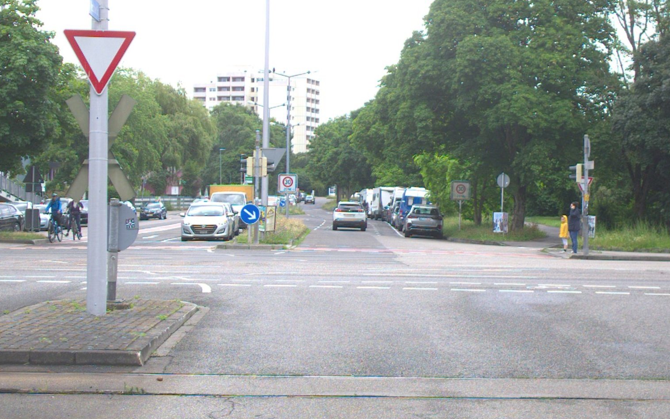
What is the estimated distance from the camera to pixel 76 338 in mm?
14750

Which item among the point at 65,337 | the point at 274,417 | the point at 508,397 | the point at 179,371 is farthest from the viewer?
the point at 65,337

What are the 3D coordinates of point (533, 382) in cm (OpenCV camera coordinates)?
(171, 149, 1314)

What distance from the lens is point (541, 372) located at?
13.7 meters

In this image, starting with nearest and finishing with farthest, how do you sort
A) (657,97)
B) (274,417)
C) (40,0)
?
(274,417)
(40,0)
(657,97)

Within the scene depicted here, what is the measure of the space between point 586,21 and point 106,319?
54068 millimetres

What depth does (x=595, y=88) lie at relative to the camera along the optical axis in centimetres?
6596

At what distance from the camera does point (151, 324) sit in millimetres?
16366

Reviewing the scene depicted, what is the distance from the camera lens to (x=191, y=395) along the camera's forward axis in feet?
38.5

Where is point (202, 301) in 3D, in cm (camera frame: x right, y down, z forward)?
(-177, 121, 2022)

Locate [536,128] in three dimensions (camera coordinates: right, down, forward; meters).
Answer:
(9.21, -3.68, 69.72)

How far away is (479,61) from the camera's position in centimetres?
6470

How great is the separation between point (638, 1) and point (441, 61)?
34.0 ft

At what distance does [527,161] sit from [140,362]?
175 feet

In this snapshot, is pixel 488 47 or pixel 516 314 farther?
pixel 488 47

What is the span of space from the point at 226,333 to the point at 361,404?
16.3 ft

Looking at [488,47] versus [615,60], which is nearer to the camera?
[488,47]

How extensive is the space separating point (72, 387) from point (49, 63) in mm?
39651

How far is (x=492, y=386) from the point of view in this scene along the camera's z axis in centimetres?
1288

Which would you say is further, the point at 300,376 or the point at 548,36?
the point at 548,36

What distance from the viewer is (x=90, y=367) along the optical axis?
536 inches

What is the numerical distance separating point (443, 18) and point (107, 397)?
58.1 metres

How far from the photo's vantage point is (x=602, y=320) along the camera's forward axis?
18058mm
